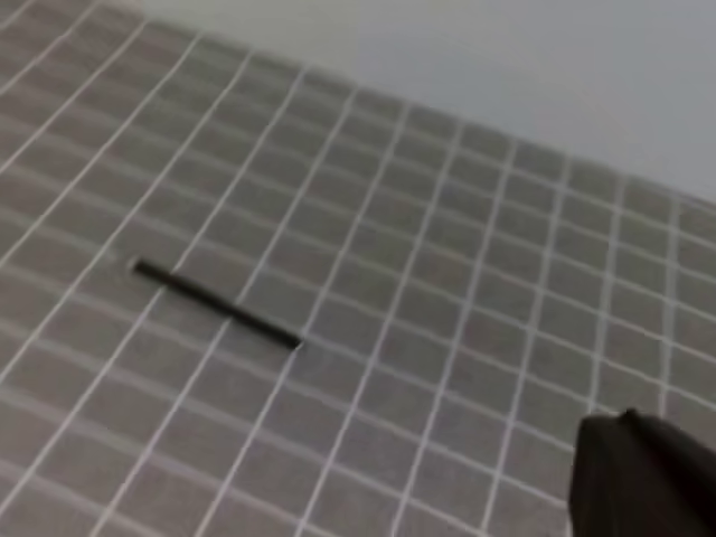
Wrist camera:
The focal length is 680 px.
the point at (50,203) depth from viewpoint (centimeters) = 47.2
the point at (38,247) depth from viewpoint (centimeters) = 44.8
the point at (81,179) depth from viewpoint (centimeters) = 49.2
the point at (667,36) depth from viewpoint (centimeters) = 52.5
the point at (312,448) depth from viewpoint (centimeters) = 42.0
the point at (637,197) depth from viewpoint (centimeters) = 62.2
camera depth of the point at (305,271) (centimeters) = 50.1
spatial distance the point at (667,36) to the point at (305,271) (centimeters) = 33.0
